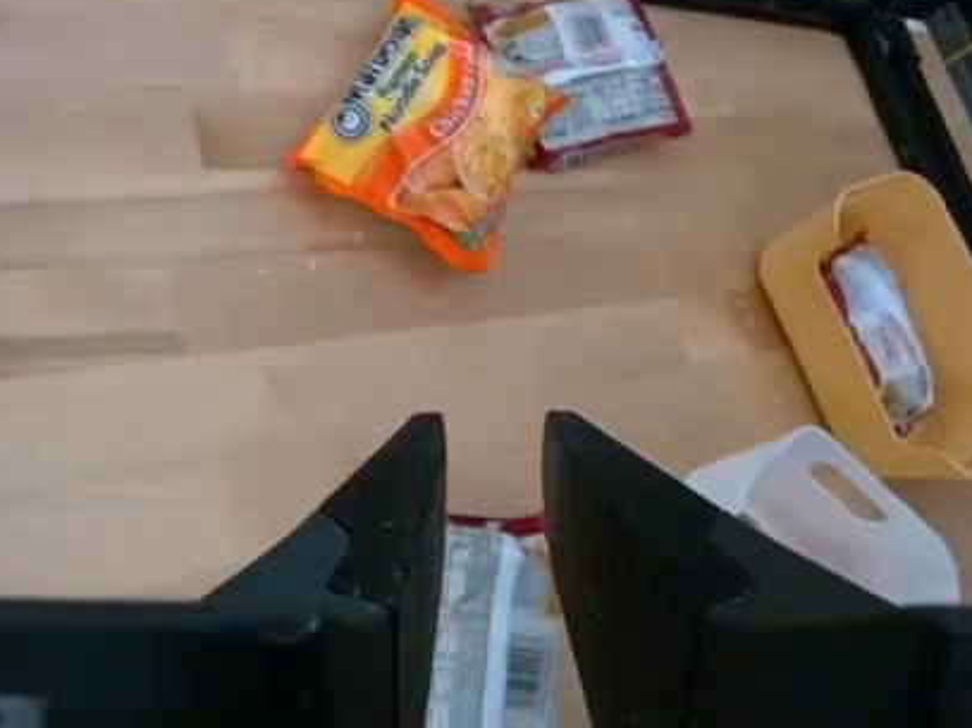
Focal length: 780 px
Q1. Cropping away the half of the image with the white bin near [880, 547], which half would be kept, left or right?
A1. left

Q2. Which way must the camera pan, left or right, for the white bin near [880, 547] to arrive at the middle of the frame?
A2. right

